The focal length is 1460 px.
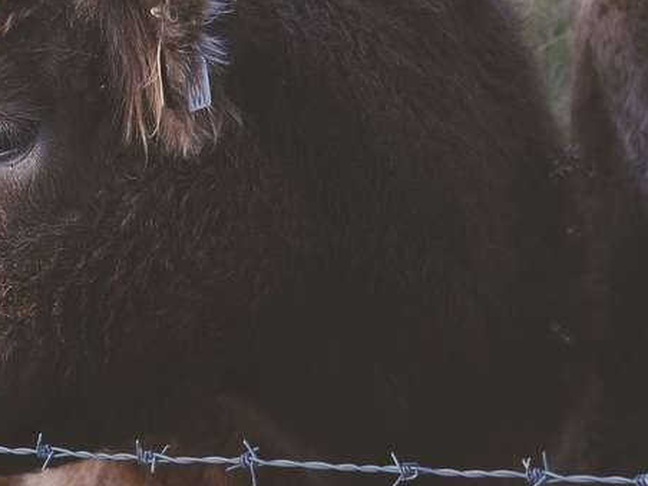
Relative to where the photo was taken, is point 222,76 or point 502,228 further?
point 502,228

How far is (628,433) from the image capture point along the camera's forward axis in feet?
13.5

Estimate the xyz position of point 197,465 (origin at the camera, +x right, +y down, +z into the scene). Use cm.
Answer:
(-29, 50, 335)

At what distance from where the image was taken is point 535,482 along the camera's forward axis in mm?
2541

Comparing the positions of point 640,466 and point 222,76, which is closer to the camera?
point 222,76

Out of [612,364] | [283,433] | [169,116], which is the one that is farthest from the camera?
[612,364]

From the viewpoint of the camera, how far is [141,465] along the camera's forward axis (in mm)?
3363

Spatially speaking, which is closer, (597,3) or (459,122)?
(459,122)

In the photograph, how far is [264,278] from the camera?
2.99 metres

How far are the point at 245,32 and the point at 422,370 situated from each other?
2.77 feet

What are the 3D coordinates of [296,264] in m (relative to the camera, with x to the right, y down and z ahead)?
(-0.06, 0.04, 3.03)

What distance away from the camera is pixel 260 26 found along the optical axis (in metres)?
2.99

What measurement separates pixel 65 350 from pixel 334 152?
70 centimetres

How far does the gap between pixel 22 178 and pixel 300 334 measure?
2.23 feet

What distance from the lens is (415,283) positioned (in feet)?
10.4

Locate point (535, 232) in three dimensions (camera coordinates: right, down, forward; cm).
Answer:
(51, -3, 353)

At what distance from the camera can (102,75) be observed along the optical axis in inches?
113

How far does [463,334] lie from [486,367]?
0.13 meters

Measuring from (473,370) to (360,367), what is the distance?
12.0 inches

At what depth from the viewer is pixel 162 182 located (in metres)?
2.88

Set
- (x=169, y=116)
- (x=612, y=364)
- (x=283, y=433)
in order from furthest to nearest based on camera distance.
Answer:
(x=612, y=364)
(x=283, y=433)
(x=169, y=116)

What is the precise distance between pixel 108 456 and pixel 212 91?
712 millimetres

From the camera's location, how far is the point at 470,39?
361cm
